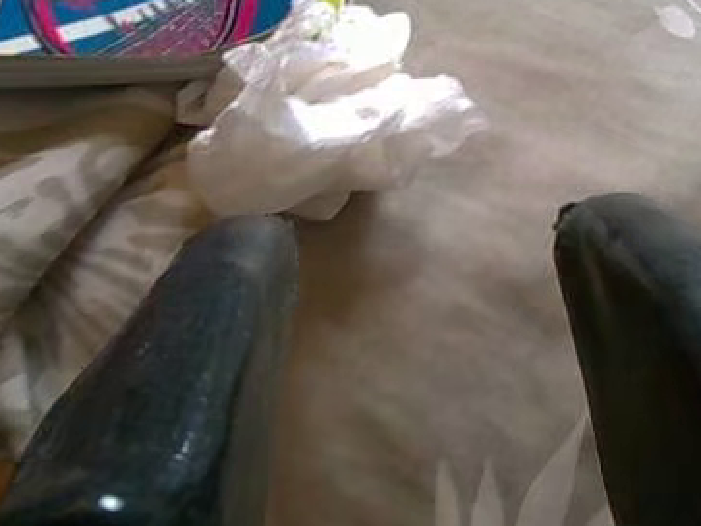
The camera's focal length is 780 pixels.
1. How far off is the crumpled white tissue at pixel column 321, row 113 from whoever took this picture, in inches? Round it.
About 5 in from the camera.
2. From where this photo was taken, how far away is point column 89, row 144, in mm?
146 mm from the camera.
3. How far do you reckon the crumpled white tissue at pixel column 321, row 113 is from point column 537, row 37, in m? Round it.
roughly 0.06 m
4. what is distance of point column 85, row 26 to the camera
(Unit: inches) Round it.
It's about 6 in away.
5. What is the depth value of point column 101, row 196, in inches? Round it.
Somewhere near 6 in.
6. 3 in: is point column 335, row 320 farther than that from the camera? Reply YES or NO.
YES
